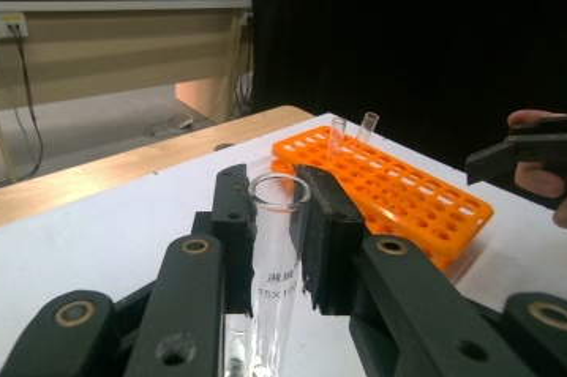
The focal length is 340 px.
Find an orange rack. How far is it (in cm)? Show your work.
Location: (414, 207)
Endpoints: (285, 140), (470, 239)
Size in the image = √((470 − 285)² + (239 − 140)²) = 210 px
Physical size ≈ 24.0 cm
Depth = focal length × physical size / size in the image = 340 × 24.0 / 210 = 38.9 cm
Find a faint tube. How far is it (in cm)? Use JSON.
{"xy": [275, 242], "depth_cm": 8.8}
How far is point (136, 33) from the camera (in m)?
1.486
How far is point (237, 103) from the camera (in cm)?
193.5
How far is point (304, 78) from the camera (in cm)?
147.9
